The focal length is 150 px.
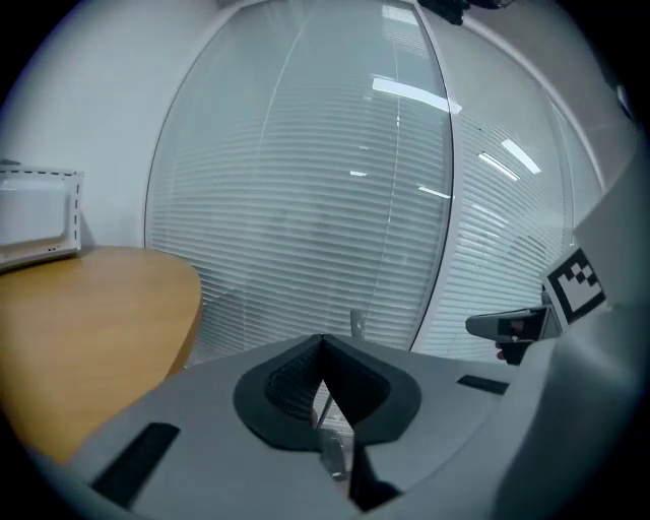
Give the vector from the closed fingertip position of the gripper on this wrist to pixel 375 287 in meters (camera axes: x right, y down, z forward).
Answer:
(0.124, 0.021, 0.281)

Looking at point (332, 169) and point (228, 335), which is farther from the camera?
point (228, 335)

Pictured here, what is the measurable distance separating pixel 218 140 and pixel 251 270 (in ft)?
1.442

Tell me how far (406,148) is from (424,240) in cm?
24.6

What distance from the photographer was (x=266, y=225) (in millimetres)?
392

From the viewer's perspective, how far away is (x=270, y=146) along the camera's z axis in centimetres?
35.3

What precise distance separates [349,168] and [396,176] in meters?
0.120

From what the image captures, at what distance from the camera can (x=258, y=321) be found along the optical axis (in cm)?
44.8

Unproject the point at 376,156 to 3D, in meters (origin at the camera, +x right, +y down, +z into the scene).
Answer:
(0.128, -0.260, 0.334)

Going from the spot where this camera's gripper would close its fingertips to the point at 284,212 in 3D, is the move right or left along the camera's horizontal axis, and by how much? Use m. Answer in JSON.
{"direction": "left", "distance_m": 0.113}

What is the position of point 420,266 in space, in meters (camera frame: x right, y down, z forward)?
(0.253, 0.018, 0.368)

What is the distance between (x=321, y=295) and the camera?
41.0cm

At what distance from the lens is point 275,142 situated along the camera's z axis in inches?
13.75

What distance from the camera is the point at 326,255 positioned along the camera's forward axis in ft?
1.280

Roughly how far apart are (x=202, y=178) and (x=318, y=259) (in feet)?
1.526

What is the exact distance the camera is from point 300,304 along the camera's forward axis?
16.60 inches

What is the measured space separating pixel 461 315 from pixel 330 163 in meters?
0.592

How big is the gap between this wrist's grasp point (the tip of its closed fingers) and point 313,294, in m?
0.307

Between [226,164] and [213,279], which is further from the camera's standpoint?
[213,279]

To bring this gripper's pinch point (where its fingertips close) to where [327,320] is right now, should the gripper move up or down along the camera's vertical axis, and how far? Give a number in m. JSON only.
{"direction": "down", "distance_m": 0.120}

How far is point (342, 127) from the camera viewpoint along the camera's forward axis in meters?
0.327

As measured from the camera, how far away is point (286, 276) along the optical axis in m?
0.411

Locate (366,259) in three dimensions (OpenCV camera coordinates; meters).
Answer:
(0.103, -0.001, 0.381)

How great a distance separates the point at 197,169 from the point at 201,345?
0.704 metres

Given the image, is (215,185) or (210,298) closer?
(215,185)
